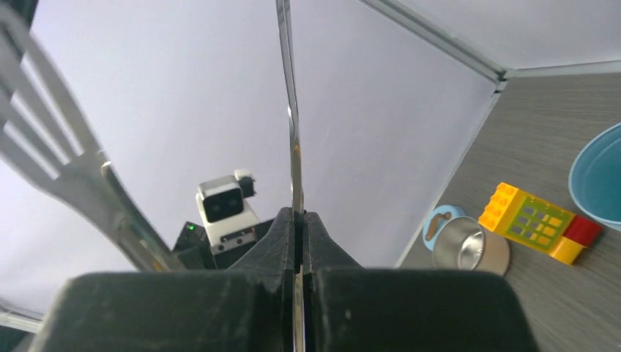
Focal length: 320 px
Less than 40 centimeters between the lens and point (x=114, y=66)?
Nope
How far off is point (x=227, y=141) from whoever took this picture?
It's about 72.1 centimeters away.
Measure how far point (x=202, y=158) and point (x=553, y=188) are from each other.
I'd say 67.2 centimeters.
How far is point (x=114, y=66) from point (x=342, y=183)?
Close to 55.9 centimeters.
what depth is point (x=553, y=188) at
Maybe 49.7 centimeters.
